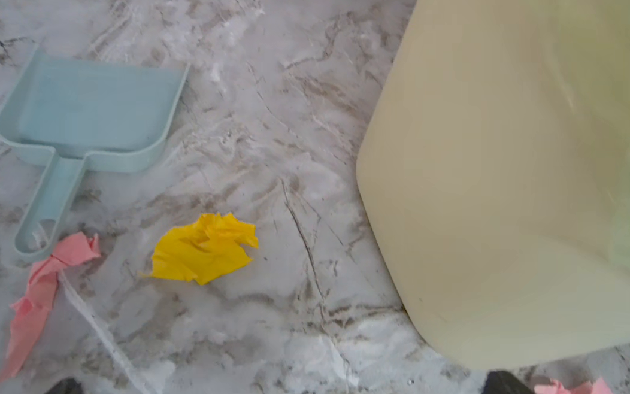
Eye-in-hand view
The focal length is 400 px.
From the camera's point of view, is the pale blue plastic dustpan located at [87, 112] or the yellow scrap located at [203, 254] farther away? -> The pale blue plastic dustpan is further.
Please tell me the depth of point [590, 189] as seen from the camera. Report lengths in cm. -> Maybe 13.0 cm.
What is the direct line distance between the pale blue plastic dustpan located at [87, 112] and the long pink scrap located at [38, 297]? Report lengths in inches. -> That's roughly 5.7 in.
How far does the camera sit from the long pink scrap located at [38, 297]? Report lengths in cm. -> Somewhere near 22.8 cm.
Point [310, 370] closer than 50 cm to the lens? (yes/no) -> Yes.
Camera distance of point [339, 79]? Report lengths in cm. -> I'd estimate 38.8 cm.
